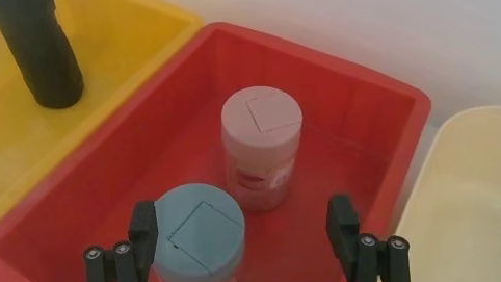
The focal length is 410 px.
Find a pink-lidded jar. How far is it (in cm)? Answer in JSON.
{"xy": [262, 118], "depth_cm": 26.2}
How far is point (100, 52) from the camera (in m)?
0.439
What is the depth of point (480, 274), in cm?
26.9
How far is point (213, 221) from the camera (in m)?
0.212
